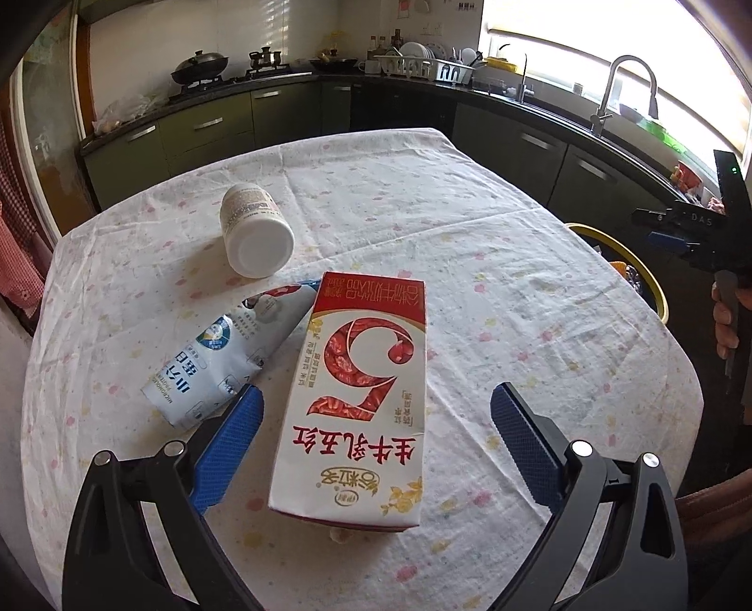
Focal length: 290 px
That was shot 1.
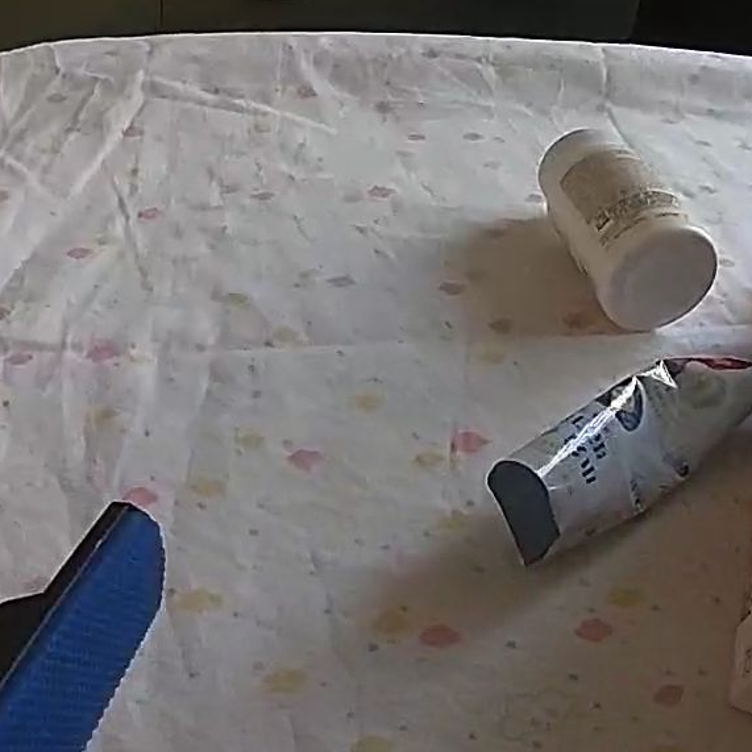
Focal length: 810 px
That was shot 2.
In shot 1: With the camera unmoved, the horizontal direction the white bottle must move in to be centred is right.
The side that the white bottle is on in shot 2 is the right.
